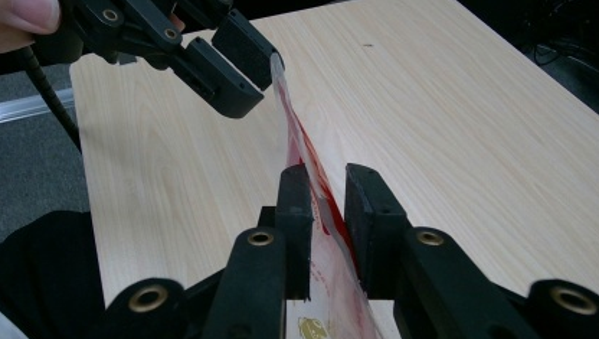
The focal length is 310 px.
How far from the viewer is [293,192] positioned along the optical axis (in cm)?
8.6

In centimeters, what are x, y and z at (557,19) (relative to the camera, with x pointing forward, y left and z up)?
(146.1, -121.7, 70.6)

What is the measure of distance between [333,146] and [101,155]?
24.0cm

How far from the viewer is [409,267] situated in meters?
0.07

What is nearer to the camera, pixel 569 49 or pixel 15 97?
pixel 15 97

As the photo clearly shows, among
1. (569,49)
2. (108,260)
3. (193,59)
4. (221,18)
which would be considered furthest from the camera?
(569,49)

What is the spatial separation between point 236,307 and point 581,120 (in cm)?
51.6

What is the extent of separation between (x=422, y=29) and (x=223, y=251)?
43.3cm

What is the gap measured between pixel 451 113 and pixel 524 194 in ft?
0.40

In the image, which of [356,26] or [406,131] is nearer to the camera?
[406,131]

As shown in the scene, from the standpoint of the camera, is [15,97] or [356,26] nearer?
[356,26]

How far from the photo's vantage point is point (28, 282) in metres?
0.31

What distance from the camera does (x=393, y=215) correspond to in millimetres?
75

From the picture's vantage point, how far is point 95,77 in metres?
0.37

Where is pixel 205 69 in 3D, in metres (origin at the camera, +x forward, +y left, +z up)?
(0.140, 0.042, 0.044)

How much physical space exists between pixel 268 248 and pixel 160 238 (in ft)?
0.80

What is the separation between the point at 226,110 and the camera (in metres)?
0.15

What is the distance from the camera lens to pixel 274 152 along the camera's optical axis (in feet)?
1.10

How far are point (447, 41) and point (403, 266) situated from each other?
491 mm

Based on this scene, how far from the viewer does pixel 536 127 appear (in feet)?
1.26

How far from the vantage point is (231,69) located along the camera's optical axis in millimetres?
145

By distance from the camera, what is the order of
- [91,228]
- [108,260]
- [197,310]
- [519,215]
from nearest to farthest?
[197,310]
[108,260]
[519,215]
[91,228]

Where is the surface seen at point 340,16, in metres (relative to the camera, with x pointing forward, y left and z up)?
(0.479, -0.063, 0.235)
